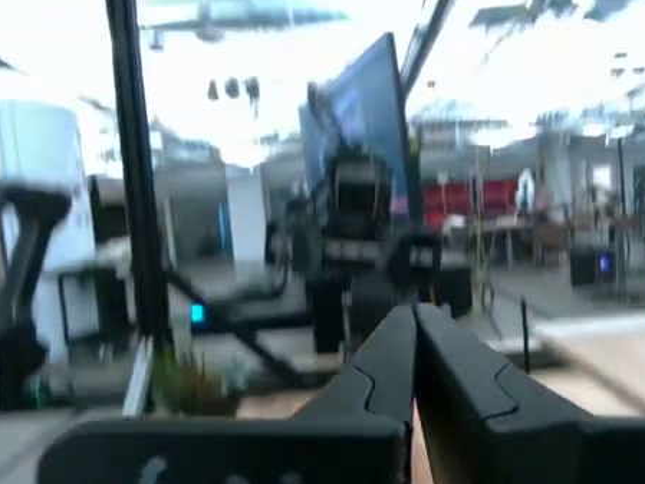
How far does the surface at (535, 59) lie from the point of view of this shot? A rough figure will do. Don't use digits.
Four hundred thirty-three centimetres.
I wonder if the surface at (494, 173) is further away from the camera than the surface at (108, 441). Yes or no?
Yes.
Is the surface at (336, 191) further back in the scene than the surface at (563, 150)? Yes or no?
No.
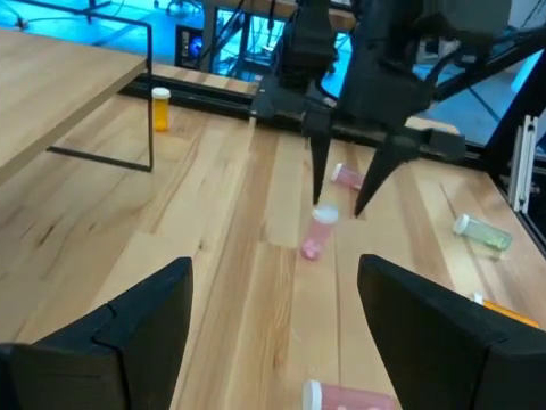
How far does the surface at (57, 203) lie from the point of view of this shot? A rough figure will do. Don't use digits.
Thirty-nine centimetres.
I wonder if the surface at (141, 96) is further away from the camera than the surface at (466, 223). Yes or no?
Yes.
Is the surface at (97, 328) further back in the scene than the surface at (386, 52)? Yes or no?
No.
